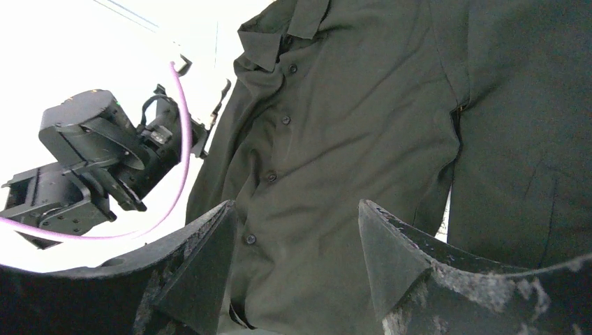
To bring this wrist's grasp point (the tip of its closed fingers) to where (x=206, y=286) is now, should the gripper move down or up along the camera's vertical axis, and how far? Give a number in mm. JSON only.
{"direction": "down", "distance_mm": 21}

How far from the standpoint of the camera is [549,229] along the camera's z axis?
220 millimetres

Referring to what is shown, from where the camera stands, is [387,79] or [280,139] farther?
[280,139]

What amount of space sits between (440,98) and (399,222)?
0.218 m

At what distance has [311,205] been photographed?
1.270ft

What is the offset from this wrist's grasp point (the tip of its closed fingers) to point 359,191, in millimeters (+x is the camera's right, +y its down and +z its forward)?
(67, 4, 181)

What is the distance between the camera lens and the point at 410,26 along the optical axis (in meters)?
0.346

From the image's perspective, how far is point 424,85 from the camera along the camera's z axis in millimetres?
306

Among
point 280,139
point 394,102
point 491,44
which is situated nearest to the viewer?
point 491,44

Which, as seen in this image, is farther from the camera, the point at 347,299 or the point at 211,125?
the point at 211,125

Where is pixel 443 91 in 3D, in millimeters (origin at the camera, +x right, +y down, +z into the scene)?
(137, -75, 283)

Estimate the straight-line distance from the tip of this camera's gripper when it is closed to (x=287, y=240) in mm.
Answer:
258

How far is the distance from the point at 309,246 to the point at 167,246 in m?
0.283

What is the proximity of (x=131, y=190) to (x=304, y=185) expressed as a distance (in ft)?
0.664

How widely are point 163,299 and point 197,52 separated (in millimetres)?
695

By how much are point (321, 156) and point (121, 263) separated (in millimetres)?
334

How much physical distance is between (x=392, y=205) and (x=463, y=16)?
194 mm

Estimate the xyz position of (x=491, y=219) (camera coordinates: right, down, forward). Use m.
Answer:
(0.159, 0.040, 0.248)

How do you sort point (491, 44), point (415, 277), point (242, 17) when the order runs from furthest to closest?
point (242, 17), point (491, 44), point (415, 277)

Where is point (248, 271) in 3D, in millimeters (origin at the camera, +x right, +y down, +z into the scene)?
(-68, 136, 409)

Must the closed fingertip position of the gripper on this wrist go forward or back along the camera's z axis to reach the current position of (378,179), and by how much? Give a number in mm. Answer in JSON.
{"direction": "forward", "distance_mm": 168}

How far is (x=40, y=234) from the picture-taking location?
11.28 inches

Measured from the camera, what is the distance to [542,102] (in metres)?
0.241

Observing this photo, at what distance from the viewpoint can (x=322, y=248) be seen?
349 millimetres

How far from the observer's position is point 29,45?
2.319ft

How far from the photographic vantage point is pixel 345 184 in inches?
14.02

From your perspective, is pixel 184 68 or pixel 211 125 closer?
pixel 184 68
